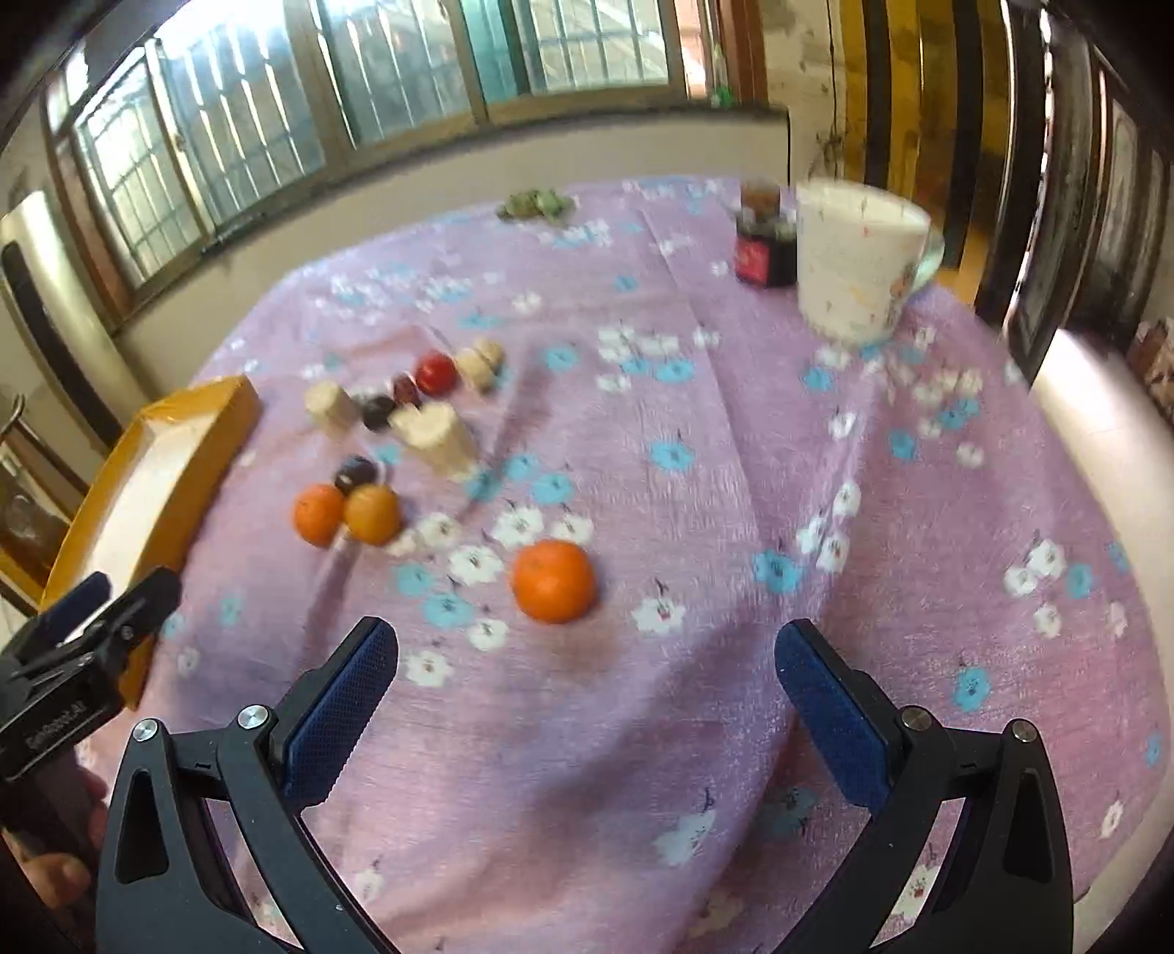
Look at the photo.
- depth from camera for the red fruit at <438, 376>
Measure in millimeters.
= 284
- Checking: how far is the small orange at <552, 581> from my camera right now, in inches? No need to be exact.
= 7
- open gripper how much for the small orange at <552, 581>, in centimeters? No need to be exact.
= 3
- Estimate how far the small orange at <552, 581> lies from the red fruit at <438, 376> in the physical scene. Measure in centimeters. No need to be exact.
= 18
